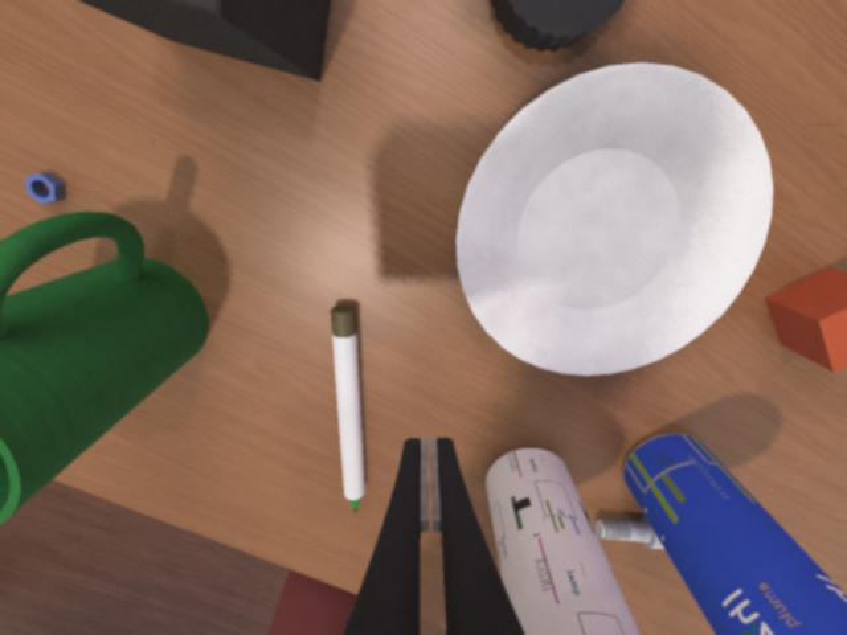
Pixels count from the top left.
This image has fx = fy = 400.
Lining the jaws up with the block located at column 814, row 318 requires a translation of 7.2 inches to the right and 0.5 inches up.
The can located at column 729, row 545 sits 7.1 inches from the camera.
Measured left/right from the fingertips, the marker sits 1.7 inches to the left.
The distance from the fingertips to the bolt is 8.6 inches.
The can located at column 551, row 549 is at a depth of 7.4 inches.
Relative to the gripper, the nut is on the left.
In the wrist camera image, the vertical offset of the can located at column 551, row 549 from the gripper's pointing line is 3.4 inches down.
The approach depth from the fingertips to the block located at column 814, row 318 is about 2.8 inches.
